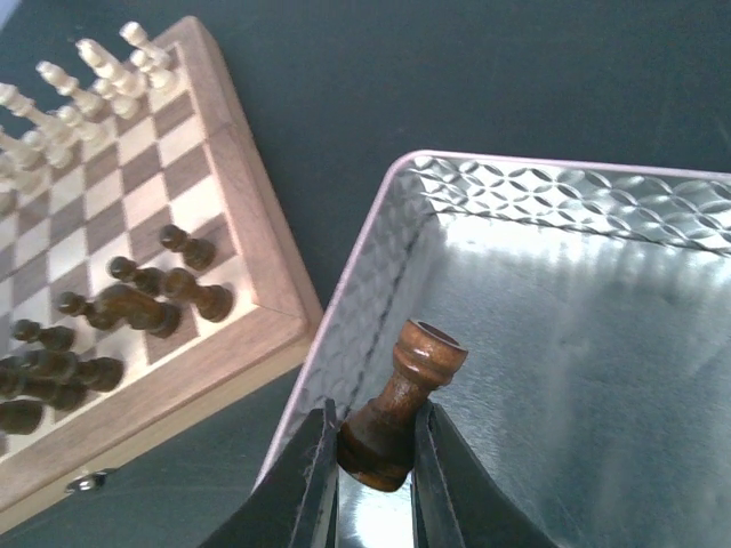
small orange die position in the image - not in the image
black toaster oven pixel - not in view
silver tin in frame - Y
